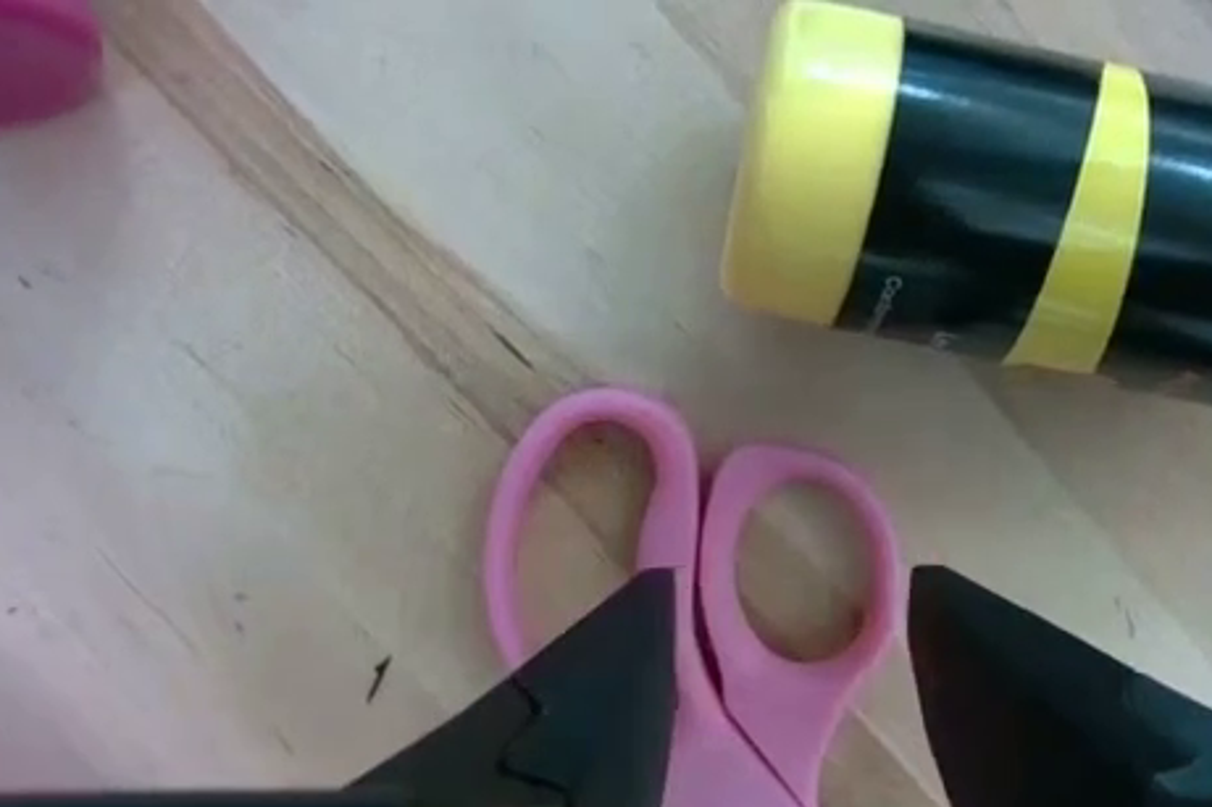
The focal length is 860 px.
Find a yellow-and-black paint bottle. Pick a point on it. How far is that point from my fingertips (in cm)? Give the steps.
Where the fingertips would meet: pixel (813, 615), depth ≈ 10.9 cm
Yellow-and-black paint bottle: pixel (1129, 224), depth ≈ 8.4 cm
Ahead = object depth − fingertip depth = 8.4 − 10.9 = -2.5 cm
Right of the fingertips ≈ 2.9 cm
Down from the fingertips ≈ -4.3 cm
Total distance = √(ahead² + right² + down²) = √((-2.5)² + 2.9² + (-4.3)²) = 5.8 cm
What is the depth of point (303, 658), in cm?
12.4
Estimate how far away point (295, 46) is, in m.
0.112
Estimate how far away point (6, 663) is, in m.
0.124
